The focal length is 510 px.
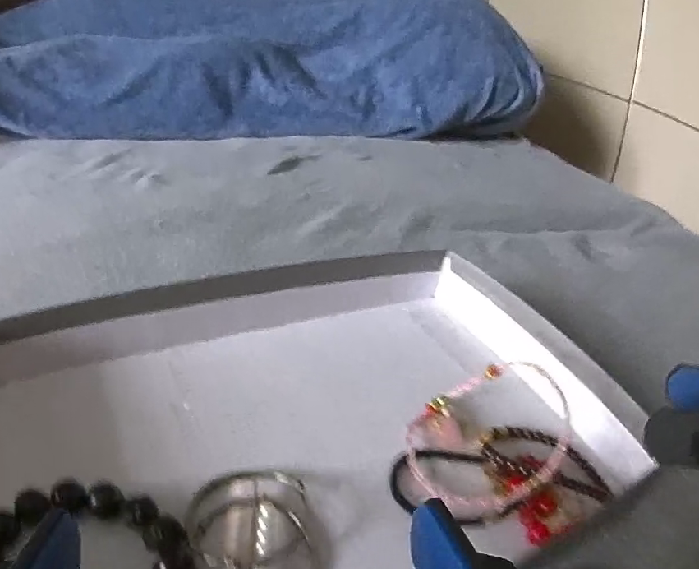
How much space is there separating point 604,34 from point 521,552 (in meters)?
1.666

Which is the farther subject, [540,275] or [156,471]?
[540,275]

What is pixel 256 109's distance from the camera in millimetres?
856

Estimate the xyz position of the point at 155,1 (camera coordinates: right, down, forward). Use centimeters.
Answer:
(-37.3, -63.6, 92.2)

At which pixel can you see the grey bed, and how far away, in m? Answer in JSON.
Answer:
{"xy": [166, 208], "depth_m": 0.441}

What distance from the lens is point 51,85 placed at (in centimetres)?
73.0

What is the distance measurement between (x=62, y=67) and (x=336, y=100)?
0.497 meters

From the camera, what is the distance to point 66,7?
889mm

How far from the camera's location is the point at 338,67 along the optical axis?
923mm

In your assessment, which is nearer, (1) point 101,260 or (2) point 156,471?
(2) point 156,471

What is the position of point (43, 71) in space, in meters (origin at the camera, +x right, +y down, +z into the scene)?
(-0.507, -0.409, 0.725)

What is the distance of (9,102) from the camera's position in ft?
2.273

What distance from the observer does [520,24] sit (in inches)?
65.67

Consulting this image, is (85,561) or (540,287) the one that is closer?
(85,561)

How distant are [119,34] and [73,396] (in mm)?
949

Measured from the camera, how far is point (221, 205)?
459mm

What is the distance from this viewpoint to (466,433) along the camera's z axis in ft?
0.753

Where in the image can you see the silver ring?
(256, 537)

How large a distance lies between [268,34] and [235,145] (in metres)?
0.355
